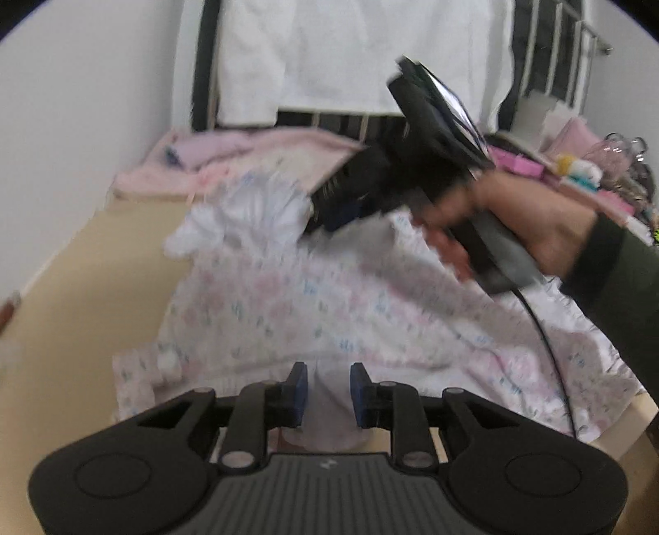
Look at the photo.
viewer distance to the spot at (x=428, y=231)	19 centimeters.
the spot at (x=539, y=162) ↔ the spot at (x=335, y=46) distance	58 centimeters.
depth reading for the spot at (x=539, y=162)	60 centimeters.
